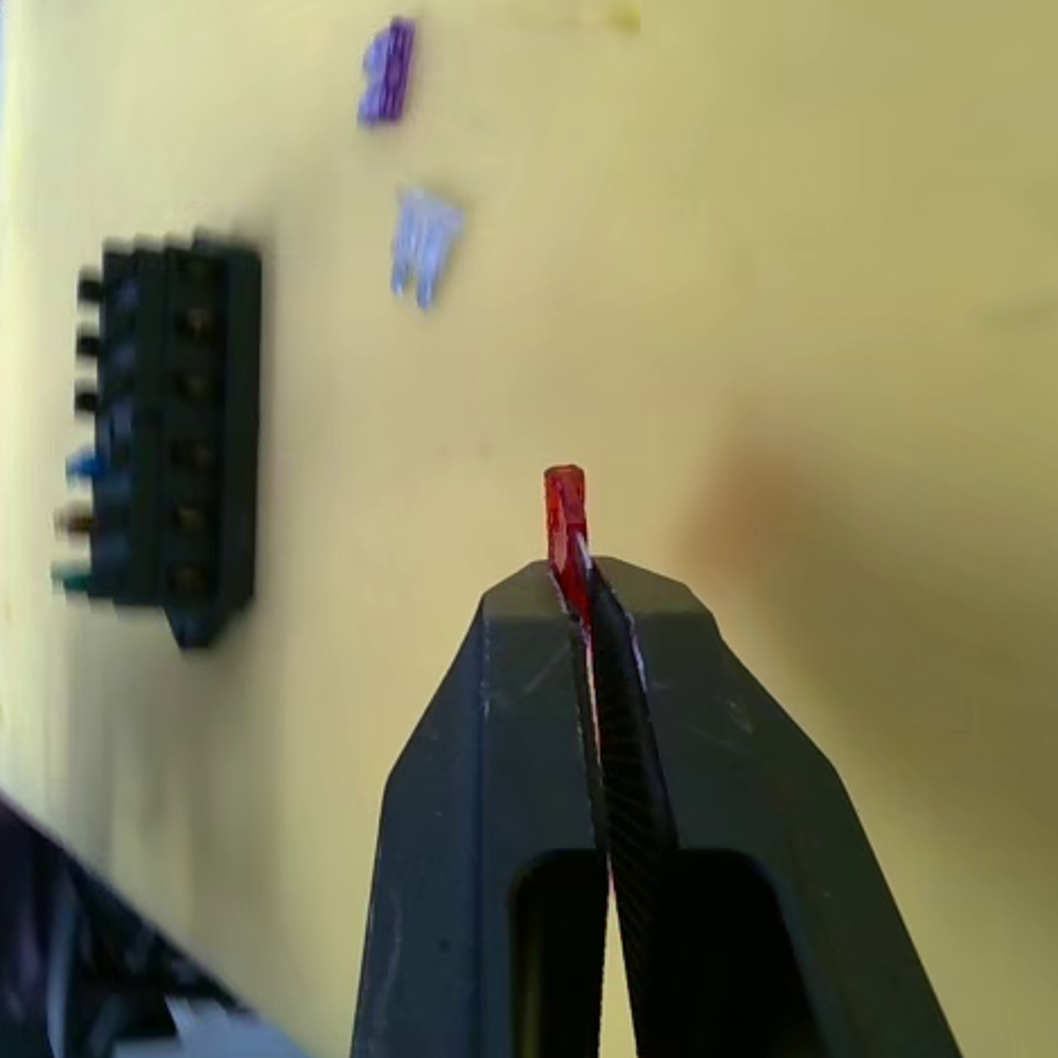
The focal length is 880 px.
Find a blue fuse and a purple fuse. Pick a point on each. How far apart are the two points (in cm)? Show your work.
Blue fuse: at (429, 228), depth ≈ 16.0 cm
Purple fuse: at (389, 59), depth ≈ 17.0 cm
Offset across the image ≈ 3.8 cm
Depth offset = 17.0 - 16.0 = 1.0 cm
Straight-line distance = sqrt(offset across the image^2 + depth offset^2) = sqrt(3.8^2 + 1.0^2) = 3.9 cm
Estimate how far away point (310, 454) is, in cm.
19.9
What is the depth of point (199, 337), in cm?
22.0
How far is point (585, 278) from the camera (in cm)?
12.8
